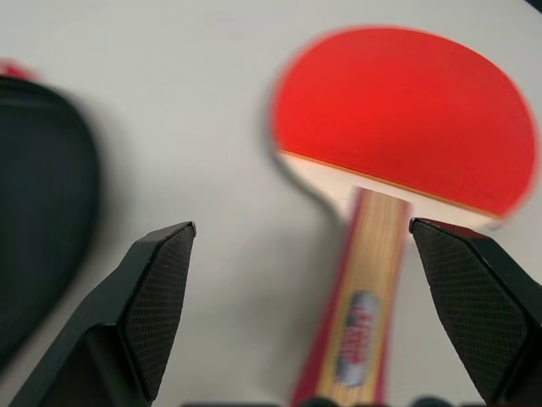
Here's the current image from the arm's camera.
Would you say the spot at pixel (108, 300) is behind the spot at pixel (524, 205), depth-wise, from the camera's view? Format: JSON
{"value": false}
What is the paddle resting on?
It is lying on a plain, pale grey-white surface.
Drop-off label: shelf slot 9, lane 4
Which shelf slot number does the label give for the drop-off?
The label gives shelf slot 9.
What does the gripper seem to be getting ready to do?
Pick up the paddle by its handle
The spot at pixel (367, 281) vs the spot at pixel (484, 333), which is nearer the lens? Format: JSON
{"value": "spot at pixel (484, 333)"}
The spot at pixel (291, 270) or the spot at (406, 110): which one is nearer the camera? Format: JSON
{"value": "spot at pixel (291, 270)"}
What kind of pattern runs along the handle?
Lengthwise wood-toned stripes with reddish sides
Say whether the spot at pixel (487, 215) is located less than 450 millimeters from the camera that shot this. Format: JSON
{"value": true}
